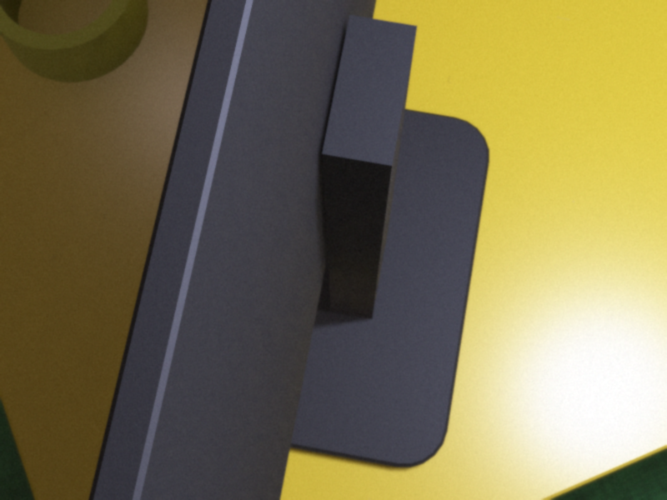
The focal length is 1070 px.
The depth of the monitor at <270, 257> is 288 mm.
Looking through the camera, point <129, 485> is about 167 mm away.
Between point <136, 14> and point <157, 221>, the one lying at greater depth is point <136, 14>.
